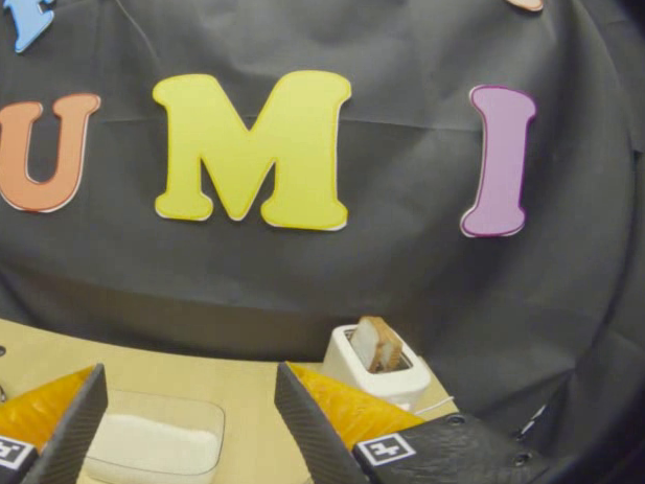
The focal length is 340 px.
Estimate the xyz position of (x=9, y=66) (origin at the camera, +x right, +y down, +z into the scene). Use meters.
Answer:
(-0.749, -0.569, 0.510)

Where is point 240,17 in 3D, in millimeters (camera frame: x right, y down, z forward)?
(-103, -491, 525)

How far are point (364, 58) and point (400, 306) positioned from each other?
536mm

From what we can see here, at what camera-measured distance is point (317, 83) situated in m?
0.559

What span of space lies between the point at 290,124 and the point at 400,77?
0.783ft

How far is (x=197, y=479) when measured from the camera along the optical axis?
334 millimetres

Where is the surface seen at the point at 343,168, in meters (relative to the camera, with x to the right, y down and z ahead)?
(0.043, -0.142, 0.595)

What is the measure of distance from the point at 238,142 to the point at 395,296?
1.458 feet

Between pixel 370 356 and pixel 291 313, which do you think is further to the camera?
pixel 291 313

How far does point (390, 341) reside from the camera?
1.786 ft

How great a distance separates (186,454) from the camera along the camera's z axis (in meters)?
0.397

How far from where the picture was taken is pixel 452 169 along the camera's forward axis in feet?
1.943

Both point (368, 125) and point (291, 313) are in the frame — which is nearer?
point (368, 125)

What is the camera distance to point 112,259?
63.3 centimetres

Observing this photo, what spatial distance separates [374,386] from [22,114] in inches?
39.14

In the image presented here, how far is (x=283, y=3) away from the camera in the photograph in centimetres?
52.2

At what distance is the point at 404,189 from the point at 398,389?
0.367 m

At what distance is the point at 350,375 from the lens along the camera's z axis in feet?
1.664

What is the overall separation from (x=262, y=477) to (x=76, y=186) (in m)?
0.749

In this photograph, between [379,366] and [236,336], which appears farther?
[236,336]

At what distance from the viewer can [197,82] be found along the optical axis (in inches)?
21.74
